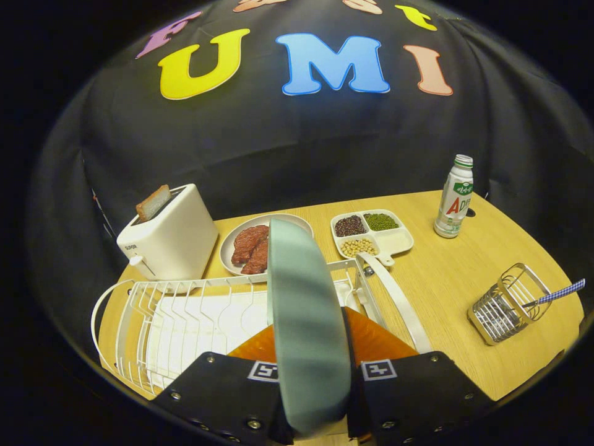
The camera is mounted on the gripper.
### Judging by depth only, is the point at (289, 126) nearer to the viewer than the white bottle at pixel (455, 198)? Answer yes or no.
no

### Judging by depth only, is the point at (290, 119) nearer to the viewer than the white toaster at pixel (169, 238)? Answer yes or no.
no

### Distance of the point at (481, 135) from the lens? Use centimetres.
50.2 centimetres

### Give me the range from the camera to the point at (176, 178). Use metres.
0.575 metres

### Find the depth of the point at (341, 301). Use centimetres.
26.8 centimetres

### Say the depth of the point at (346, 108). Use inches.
20.4 inches

